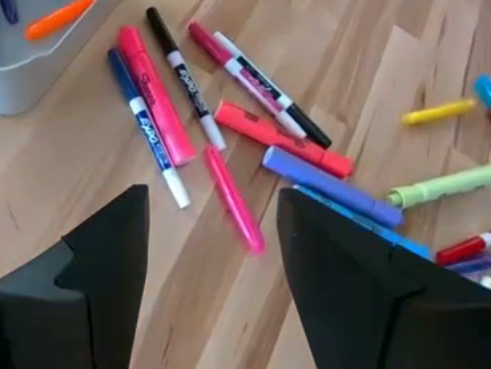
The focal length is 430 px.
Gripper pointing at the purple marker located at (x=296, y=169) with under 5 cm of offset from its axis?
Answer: no
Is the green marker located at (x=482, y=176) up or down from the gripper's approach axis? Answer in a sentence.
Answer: For pointing at the green marker located at (x=482, y=176), the required vertical shift in the gripper's frame is down.
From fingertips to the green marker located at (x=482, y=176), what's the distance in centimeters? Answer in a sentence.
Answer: The distance separating the green marker located at (x=482, y=176) from the fingertips is 37.0 cm.
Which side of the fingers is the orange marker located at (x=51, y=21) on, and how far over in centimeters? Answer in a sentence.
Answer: Lining my fingers up with the orange marker located at (x=51, y=21) takes a sideways move of 11.4 cm left.
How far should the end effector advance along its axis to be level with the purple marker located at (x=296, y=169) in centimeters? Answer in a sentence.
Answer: The approach-axis offset between the TCP and the purple marker located at (x=296, y=169) is 20.9 cm.
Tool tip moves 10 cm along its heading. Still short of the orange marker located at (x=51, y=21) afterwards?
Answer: yes
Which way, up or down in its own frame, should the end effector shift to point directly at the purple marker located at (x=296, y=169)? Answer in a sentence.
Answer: In the gripper's frame, pointing straight at the purple marker located at (x=296, y=169) requires the gripper to move down.
